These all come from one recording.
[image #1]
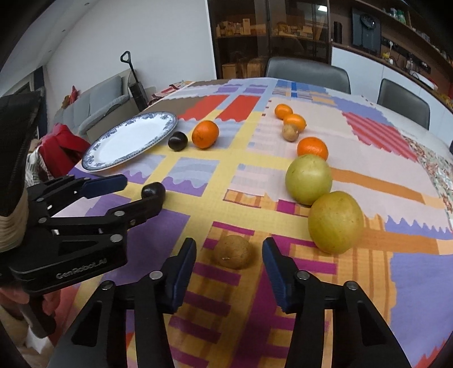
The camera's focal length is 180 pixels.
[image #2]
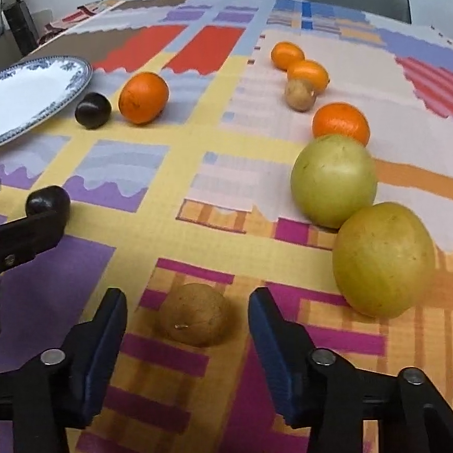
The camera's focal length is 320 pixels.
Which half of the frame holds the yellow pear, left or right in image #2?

Right.

